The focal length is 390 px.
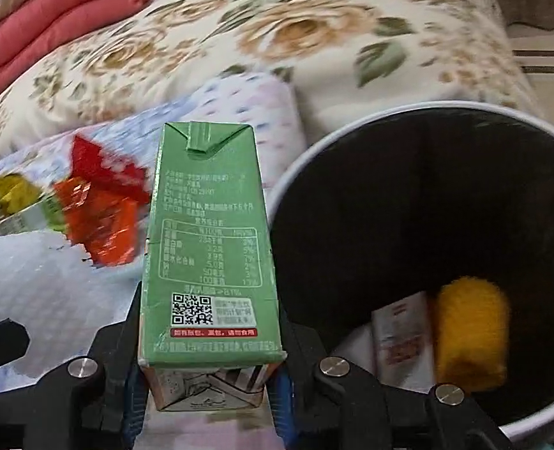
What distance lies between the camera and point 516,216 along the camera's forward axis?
0.793ft

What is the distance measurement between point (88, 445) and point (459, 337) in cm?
24.2

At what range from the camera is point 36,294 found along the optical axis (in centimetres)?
14.3

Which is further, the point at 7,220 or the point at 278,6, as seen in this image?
the point at 278,6

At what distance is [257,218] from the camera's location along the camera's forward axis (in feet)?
0.366

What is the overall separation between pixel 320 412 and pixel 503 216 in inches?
9.29

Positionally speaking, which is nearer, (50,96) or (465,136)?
(465,136)

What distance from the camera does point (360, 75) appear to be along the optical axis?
39.3 cm

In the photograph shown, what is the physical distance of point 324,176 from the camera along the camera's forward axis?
23.9 centimetres

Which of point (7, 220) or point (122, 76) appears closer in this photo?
point (7, 220)

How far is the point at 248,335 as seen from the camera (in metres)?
0.087

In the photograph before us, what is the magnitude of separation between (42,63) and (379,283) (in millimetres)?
856

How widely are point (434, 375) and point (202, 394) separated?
0.717 feet

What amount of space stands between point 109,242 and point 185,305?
213mm

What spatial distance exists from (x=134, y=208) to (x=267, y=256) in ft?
0.690

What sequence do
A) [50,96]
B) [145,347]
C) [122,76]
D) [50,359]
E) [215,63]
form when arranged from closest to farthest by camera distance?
1. [145,347]
2. [50,359]
3. [215,63]
4. [122,76]
5. [50,96]

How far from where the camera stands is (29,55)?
0.787 meters

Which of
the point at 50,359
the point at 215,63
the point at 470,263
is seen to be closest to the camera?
the point at 50,359

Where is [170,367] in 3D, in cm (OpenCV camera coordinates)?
(-2.2, 3.2, 8.0)

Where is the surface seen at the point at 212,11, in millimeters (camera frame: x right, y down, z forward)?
(-101, -368, 603)

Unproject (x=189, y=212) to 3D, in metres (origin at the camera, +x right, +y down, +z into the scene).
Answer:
(-0.024, -0.003, 0.107)

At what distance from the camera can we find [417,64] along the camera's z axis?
36.9cm

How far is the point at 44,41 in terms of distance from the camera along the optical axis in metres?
0.780
